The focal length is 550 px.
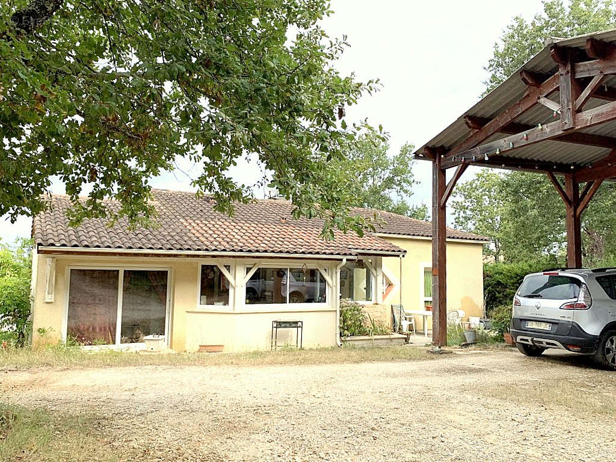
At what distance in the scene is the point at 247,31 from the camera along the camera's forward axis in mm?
5691

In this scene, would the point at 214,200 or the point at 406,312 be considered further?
the point at 406,312

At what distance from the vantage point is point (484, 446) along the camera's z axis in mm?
5172

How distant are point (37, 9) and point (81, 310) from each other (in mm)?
8953

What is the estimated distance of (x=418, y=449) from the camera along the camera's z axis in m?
5.05

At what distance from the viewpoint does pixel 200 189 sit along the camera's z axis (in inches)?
288

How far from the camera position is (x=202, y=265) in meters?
14.0

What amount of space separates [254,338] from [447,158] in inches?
254

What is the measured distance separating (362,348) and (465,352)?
2.74m

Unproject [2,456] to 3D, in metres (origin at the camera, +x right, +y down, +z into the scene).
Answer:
(-2.57, 1.90, 4.62)

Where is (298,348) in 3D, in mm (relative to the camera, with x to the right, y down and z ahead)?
(-250, 2964, 13812)

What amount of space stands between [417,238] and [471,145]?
8.82m

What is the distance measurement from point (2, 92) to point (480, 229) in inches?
1404

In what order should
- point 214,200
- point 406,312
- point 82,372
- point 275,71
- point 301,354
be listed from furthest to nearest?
point 406,312 > point 301,354 > point 82,372 > point 214,200 > point 275,71

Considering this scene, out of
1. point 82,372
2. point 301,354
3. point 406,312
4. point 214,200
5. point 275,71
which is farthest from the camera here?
point 406,312

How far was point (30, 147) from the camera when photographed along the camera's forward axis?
20.3ft

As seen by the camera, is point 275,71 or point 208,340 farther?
point 208,340

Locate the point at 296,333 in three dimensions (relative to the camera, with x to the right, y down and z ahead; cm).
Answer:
(-29, 268, 1434)

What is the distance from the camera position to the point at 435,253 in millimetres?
12344

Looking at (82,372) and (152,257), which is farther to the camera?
(152,257)

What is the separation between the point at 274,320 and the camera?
14156 mm

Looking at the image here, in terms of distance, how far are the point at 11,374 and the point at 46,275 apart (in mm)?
3452

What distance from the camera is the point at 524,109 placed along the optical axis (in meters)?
10.2
